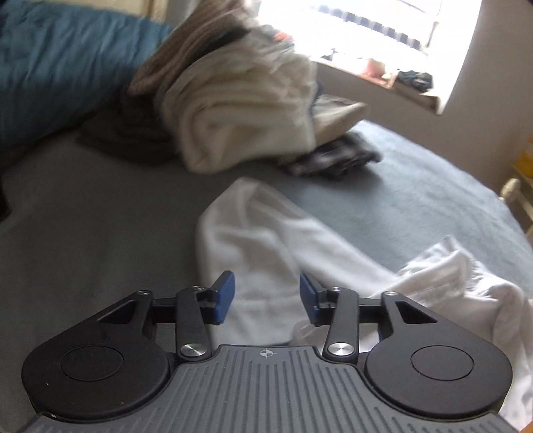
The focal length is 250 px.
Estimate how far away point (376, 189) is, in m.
0.46
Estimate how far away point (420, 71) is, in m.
1.48
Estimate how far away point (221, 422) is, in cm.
3.9
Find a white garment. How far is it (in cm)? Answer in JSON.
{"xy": [252, 232], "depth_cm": 26.6}
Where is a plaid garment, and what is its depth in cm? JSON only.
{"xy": [332, 160], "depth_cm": 42.5}
